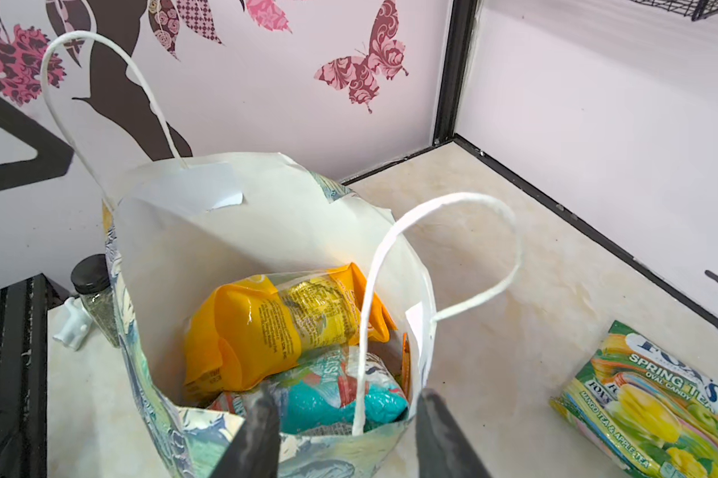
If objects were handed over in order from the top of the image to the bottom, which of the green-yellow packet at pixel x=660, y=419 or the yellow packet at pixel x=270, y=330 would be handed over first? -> The yellow packet.
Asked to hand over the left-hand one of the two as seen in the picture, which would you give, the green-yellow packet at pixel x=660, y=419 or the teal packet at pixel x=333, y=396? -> The teal packet.
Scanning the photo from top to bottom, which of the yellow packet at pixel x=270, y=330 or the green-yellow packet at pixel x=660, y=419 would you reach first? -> The yellow packet.
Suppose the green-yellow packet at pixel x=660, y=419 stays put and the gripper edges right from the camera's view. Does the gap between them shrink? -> Yes.
